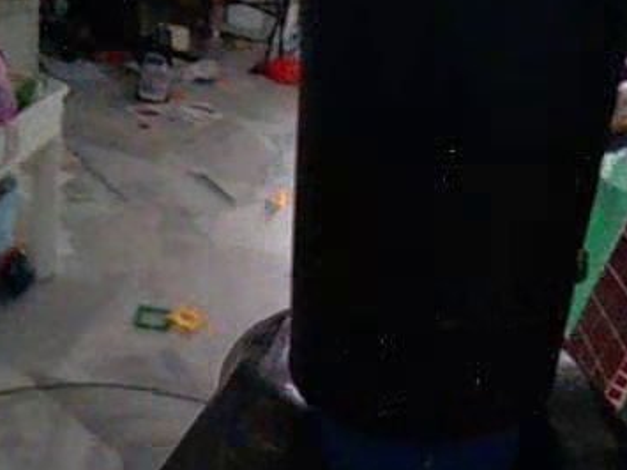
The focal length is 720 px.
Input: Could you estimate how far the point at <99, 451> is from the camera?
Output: 1116 millimetres.
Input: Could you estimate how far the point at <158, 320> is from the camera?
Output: 1458 millimetres.
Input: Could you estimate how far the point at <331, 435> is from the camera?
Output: 64 millimetres.
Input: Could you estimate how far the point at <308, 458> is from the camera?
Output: 62 millimetres.
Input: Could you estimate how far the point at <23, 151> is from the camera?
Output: 1243 millimetres.
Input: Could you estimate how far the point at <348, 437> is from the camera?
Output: 63 millimetres.
